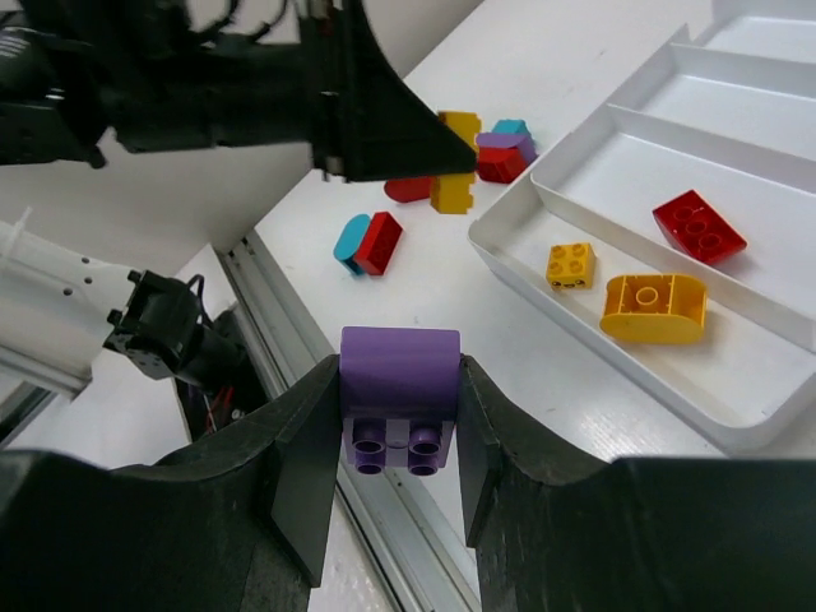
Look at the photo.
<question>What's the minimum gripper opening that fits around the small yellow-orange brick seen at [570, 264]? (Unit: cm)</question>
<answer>about 3.7 cm</answer>
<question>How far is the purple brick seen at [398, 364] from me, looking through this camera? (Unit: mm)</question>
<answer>about 131 mm</answer>
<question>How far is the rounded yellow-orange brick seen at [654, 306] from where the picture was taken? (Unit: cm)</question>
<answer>about 31.4 cm</answer>
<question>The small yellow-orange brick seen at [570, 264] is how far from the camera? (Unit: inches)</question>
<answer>about 15.3 in</answer>
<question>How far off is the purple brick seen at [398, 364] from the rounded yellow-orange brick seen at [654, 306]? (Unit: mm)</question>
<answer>about 240 mm</answer>
